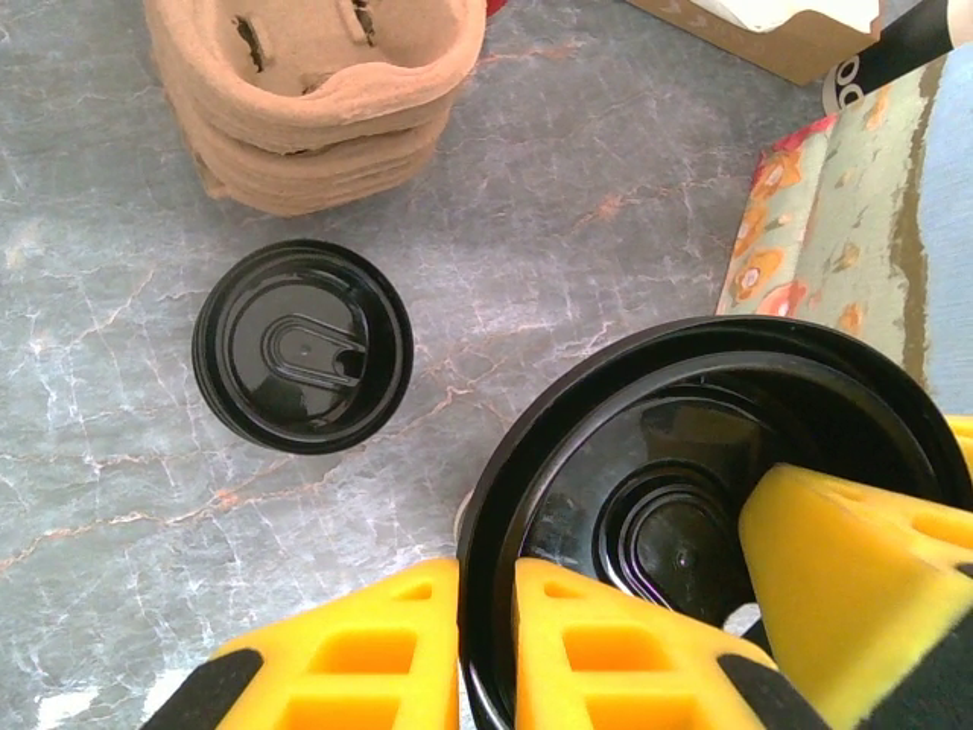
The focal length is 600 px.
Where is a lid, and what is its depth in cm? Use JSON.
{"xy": [301, 335], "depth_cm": 26.1}
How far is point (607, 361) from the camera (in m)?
0.089
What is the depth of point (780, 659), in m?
0.094
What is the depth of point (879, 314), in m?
0.271
